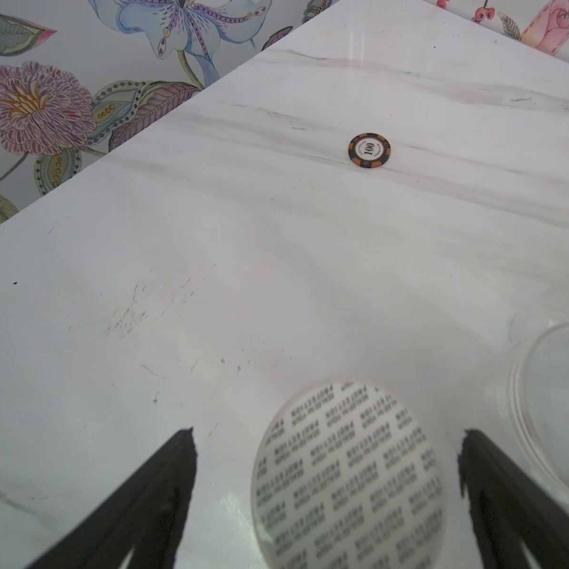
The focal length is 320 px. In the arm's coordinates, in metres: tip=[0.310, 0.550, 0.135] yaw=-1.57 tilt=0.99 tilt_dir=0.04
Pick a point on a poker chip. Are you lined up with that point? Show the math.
Poker chip: at (368, 147)
Spot straight below the gripper: (330, 454)
Error right in the picture ≈ 0.030 m
Error up in the picture ≈ 0.244 m
Picture right, in the arm's axes = (cos(yaw), sin(yaw)) = (cos(-1.57), sin(-1.57)) = (0.001, -1.000)
Picture up, in the arm's axes = (-sin(yaw), cos(yaw)) = (1.000, 0.001)
Move = error right · picture right + error up · picture up = 0.030 · (0.001, -1.000) + 0.244 · (1.000, 0.001) = (0.244, -0.030) m
Goal = tip + move = (0.310, 0.550) + (0.244, -0.030) = (0.554, 0.520) m
Distance to move = √(0.244² + (-0.030)²) = 0.246 m
Lined up (within 0.02 m)? 0.246 ≥ 0.02, so no
